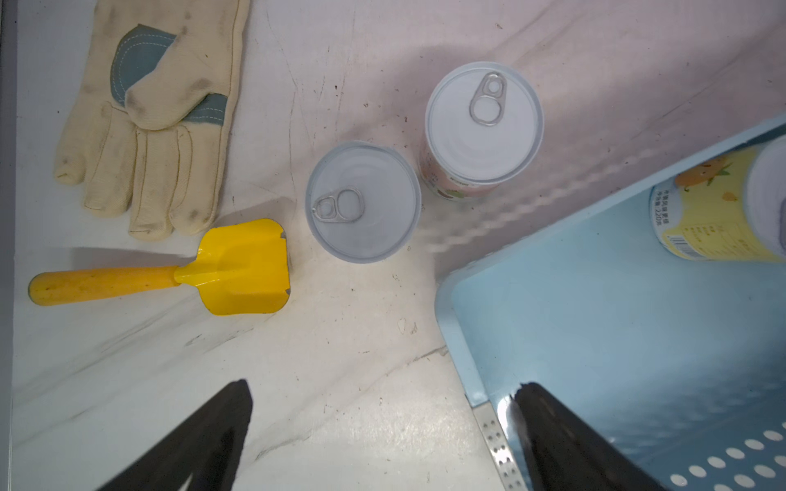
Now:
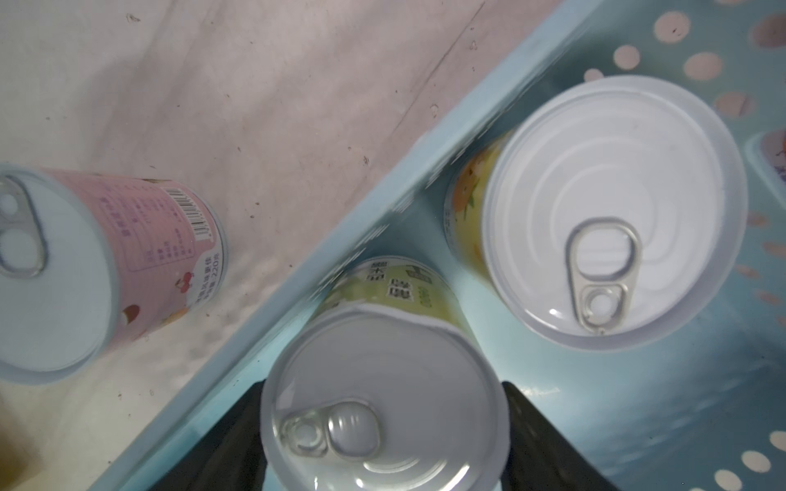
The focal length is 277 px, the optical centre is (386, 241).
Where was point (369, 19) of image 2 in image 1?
[634, 77]
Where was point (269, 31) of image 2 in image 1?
[575, 62]
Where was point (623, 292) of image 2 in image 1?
out of view
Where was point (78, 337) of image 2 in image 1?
[501, 166]
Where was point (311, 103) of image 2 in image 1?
[587, 107]
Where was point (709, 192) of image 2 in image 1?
out of view
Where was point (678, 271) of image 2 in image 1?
out of view
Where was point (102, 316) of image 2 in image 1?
[521, 159]
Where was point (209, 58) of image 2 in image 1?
[535, 62]
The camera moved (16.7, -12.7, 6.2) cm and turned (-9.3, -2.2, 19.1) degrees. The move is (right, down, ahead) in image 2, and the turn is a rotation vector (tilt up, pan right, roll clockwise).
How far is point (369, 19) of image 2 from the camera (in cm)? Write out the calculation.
In image 1: (634, 77)
Lens distortion: small, but non-square pixels can throw off triangulation
Depth: about 13.5 cm
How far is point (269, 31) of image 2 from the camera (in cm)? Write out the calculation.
In image 1: (575, 62)
Lens distortion: small, but non-square pixels can throw off triangulation
Depth: about 13.9 cm
